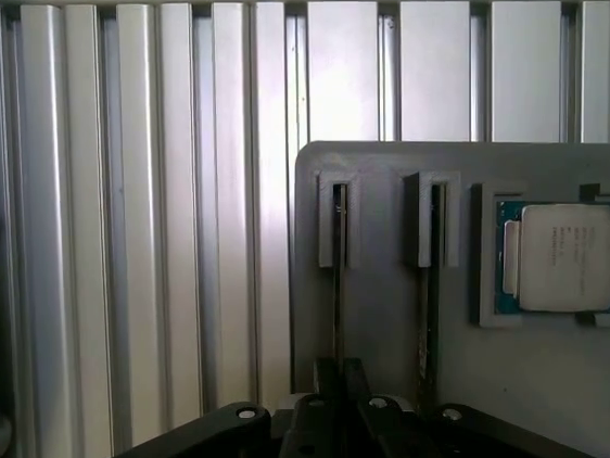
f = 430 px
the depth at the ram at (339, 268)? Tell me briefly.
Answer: Estimated at 175 millimeters.
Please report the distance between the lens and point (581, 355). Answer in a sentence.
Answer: It's 181 millimeters away.
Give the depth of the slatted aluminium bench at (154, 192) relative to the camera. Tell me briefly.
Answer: 184 millimeters or so.
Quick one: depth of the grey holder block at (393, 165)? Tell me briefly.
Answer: 179 millimeters from the camera.
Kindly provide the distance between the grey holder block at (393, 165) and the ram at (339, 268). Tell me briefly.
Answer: Somewhere around 49 millimeters.
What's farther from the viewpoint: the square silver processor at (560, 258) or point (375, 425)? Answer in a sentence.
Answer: It's the square silver processor at (560, 258).
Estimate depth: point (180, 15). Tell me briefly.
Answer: Looks like 183 millimeters.
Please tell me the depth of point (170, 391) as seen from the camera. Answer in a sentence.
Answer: It's roughly 185 millimeters from the lens.
